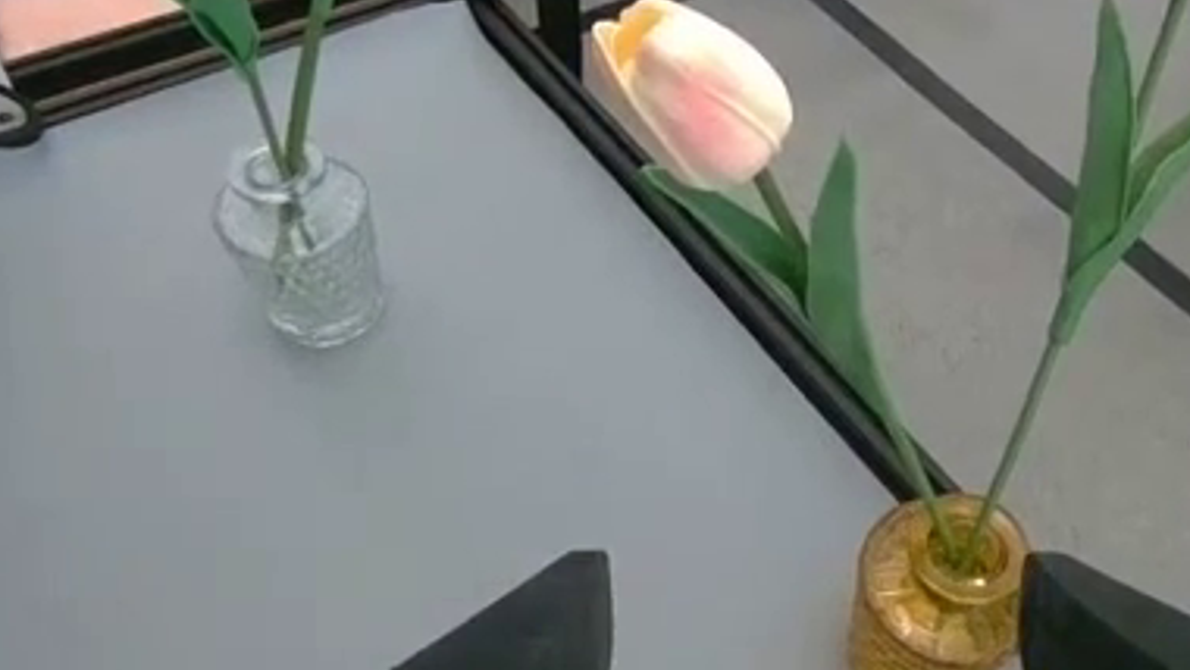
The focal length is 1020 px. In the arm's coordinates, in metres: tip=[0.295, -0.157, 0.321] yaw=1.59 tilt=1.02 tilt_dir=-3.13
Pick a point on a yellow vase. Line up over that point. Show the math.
Yellow vase: at (934, 602)
Where the gripper would land: below the image
Error right in the image: about 0.071 m
Error up in the image: about 0.123 m
Image right, in the arm's axes = (cos(yaw), sin(yaw)) = (cos(1.59), sin(1.59)) = (-0.019, 1.000)
Image up, in the arm's axes = (-sin(yaw), cos(yaw)) = (-1.000, -0.019)
Move = error right * image right + error up * image up = 0.071 * (-0.019, 1.000) + 0.123 * (-1.000, -0.019) = (-0.124, 0.069) m
Target = tip + move = (0.295, -0.157) + (-0.124, 0.069) = (0.171, -0.088) m
Length of the move = sqrt((-0.124)^2 + 0.069^2) = 0.142 m
Lined up before moving (within 0.02 m)? 0.142 >= 0.02, so no
